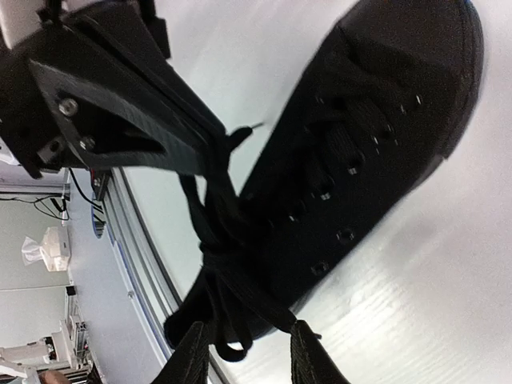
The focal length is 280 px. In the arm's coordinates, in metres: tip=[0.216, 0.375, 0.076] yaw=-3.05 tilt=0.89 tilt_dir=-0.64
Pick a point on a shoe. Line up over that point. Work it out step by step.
Shoe: pixel (376, 120)
Where the gripper would land: (344, 286)
Offset right in the image ≈ 0.037 m
Offset up in the image ≈ 0.079 m
Image right, in the arm's axes = (cos(yaw), sin(yaw)) = (cos(-3.05), sin(-3.05)) = (-0.996, -0.091)
Image up, in the arm's axes = (-sin(yaw), cos(yaw)) = (0.091, -0.996)
Move = offset right × image right + offset up × image up = 0.037 × (-0.996, -0.091) + 0.079 × (0.091, -0.996) = (-0.030, -0.082) m
New position = tip + move = (0.216, 0.375) + (-0.030, -0.082) = (0.186, 0.293) m
Distance to move = √((-0.030)² + (-0.082)²) = 0.087 m
Lined up before the move (within 0.02 m)? 0.087 ≥ 0.02, so no
